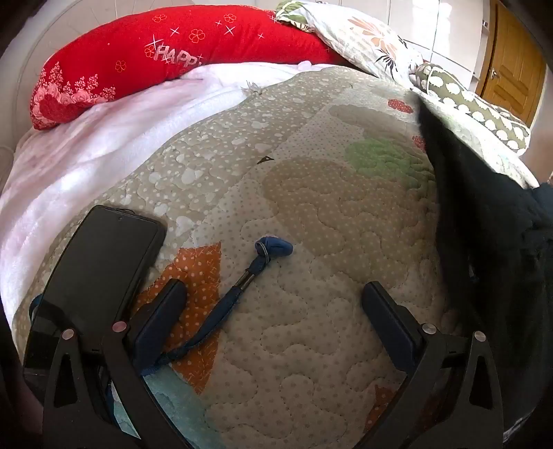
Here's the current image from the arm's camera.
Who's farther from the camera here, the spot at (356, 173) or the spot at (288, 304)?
The spot at (356, 173)
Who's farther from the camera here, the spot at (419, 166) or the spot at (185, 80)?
The spot at (185, 80)
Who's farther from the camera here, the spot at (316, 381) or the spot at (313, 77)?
The spot at (313, 77)
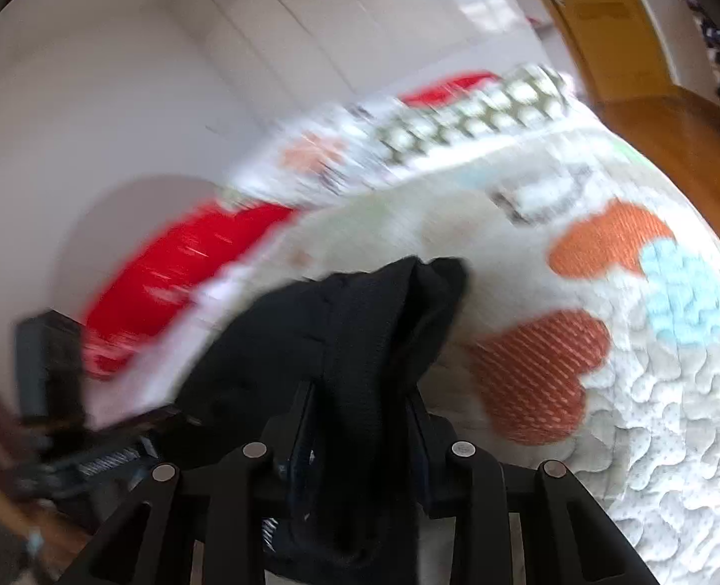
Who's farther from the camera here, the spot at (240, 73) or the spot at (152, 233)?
The spot at (240, 73)
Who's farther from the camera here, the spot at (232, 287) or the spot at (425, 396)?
The spot at (232, 287)
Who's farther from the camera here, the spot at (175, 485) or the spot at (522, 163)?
The spot at (522, 163)
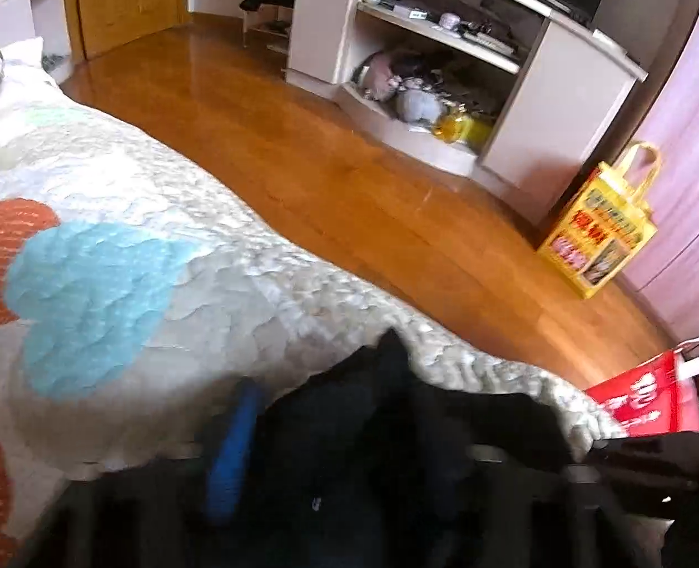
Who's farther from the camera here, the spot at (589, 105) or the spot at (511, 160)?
The spot at (511, 160)
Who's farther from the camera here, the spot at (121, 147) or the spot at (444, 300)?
The spot at (444, 300)
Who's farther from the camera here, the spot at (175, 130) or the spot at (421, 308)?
The spot at (175, 130)
